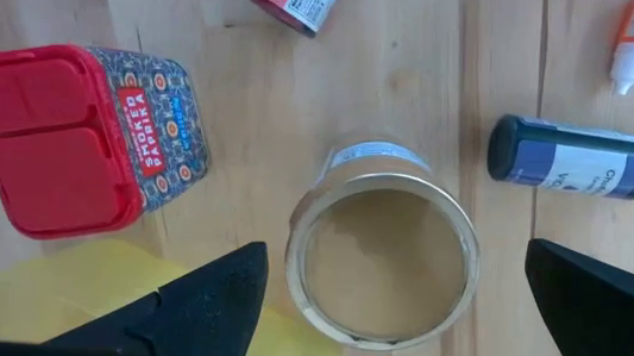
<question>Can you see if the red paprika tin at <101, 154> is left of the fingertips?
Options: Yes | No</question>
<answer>Yes</answer>
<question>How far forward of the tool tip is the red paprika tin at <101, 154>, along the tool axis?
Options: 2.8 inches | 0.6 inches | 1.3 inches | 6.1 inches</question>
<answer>1.3 inches</answer>
